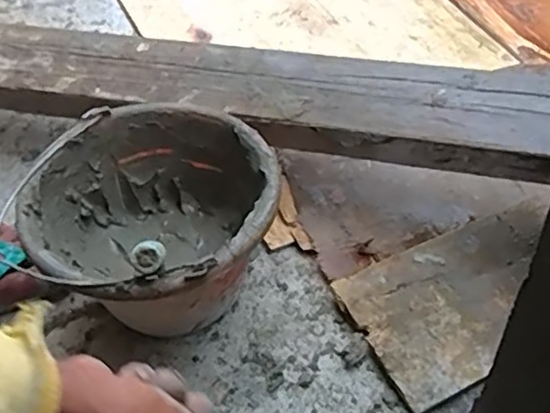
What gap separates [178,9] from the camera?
1.077 metres

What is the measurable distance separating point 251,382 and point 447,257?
0.872 feet

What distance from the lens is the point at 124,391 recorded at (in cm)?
33.1

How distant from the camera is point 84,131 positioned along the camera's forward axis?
693 mm

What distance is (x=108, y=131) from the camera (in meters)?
0.704

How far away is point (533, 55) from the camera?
40.82 inches

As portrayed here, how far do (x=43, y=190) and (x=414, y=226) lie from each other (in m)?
0.425

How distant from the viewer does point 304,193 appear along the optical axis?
0.803 metres

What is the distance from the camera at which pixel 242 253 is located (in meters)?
0.584

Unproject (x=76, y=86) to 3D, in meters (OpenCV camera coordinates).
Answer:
(-0.236, -0.142, 0.787)

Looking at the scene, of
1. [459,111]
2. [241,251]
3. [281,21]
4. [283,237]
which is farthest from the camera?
[281,21]

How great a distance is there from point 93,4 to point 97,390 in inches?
36.65

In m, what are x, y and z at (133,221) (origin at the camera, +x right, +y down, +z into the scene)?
(-0.164, 0.018, 0.762)

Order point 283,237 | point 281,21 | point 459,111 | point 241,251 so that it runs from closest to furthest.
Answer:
point 241,251 → point 459,111 → point 283,237 → point 281,21

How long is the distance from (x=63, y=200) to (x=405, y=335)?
38.6cm

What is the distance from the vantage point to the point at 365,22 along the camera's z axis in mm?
1088

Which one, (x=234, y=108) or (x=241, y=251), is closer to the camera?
(x=241, y=251)

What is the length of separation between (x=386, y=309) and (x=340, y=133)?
197mm

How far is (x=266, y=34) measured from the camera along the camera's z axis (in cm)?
106.3

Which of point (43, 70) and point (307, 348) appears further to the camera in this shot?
point (43, 70)

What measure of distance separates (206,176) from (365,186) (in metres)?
0.207

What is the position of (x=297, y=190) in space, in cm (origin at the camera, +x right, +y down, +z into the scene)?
(2.8, -2.0, 80.6)

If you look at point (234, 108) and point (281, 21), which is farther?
point (281, 21)
